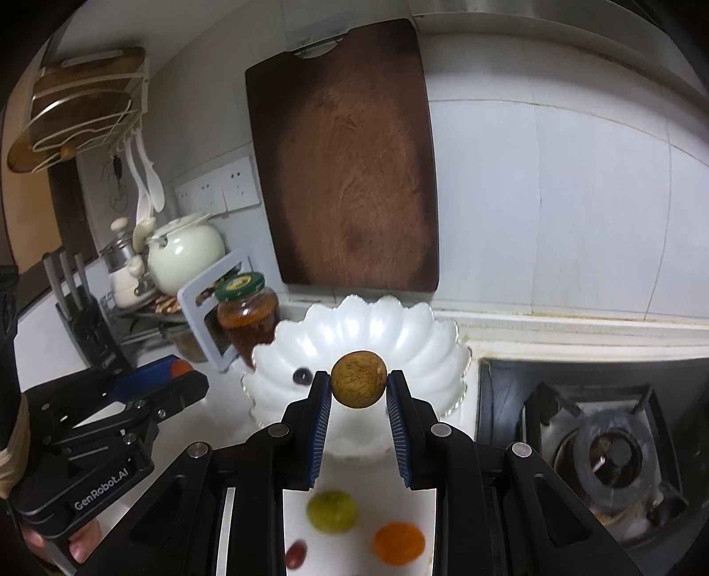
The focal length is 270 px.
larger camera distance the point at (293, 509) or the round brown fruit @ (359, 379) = point at (293, 509)
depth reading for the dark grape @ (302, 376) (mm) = 366
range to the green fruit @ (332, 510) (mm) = 187
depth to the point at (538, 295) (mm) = 353
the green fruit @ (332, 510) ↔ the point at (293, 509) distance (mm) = 69
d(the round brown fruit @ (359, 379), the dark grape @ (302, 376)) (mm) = 272
